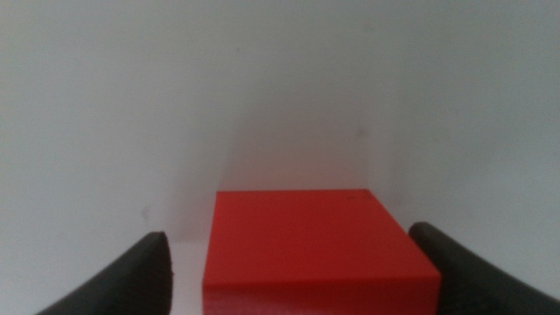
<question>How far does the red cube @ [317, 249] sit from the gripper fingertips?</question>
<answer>2.3 centimetres.</answer>
